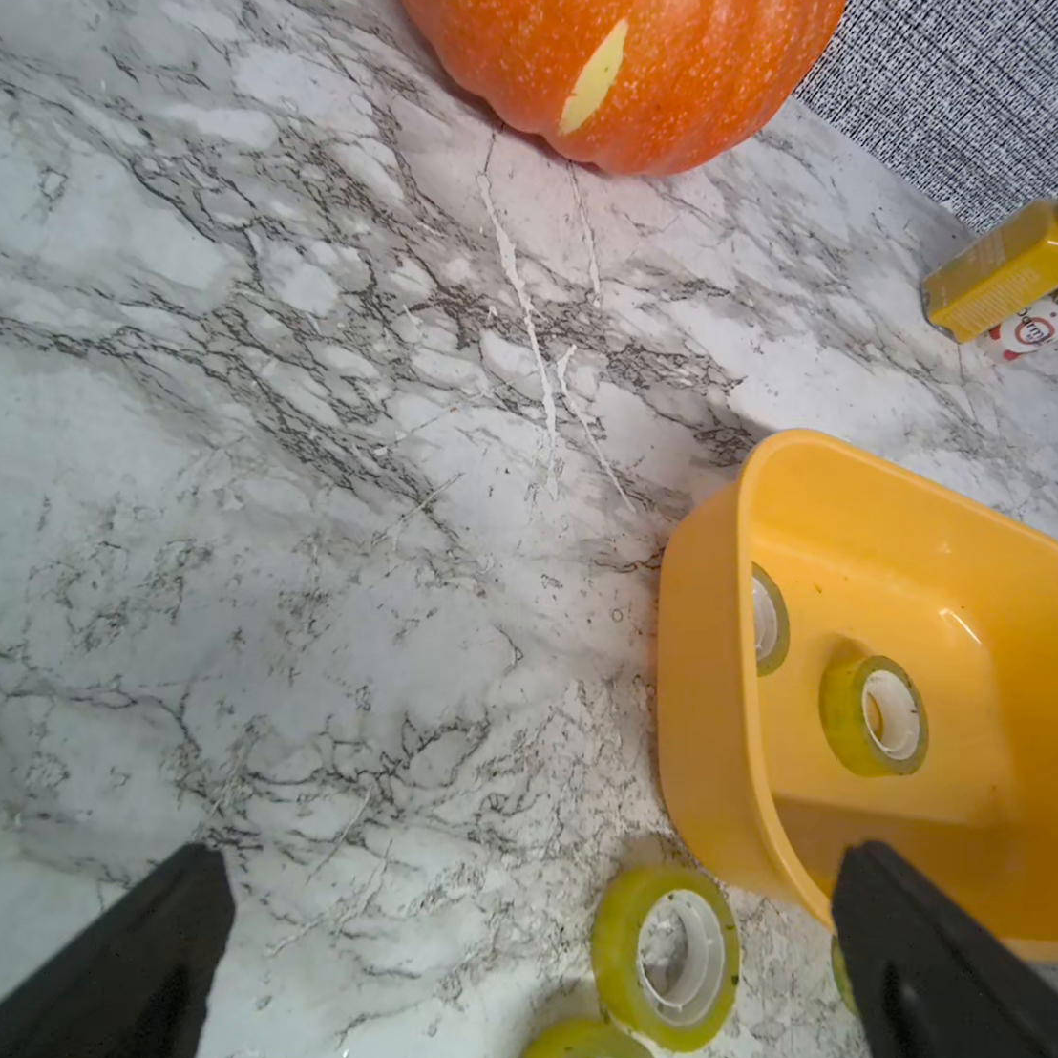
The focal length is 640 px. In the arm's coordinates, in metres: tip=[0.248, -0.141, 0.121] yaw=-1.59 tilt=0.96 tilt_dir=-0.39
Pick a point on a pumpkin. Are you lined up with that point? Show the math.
Pumpkin: at (638, 42)
Spot straight below the gripper: (345, 835)
Gap right in the picture ≈ 0.065 m
Gap up in the picture ≈ 0.256 m
Picture right, in the arm's axes = (cos(yaw), sin(yaw)) = (cos(-1.59), sin(-1.59)) = (-0.019, -1.000)
Picture up, in the arm's axes = (-sin(yaw), cos(yaw)) = (1.000, -0.019)
Move = gap right × picture right + gap up × picture up = 0.065 × (-0.019, -1.000) + 0.256 × (1.000, -0.019) = (0.255, -0.070) m
New position = tip + move = (0.248, -0.141) + (0.255, -0.070) = (0.503, -0.211) m
Length of the move = √(0.255² + (-0.070)²) = 0.264 m
Lined up (within 0.02 m)? 0.264 ≥ 0.02, so no
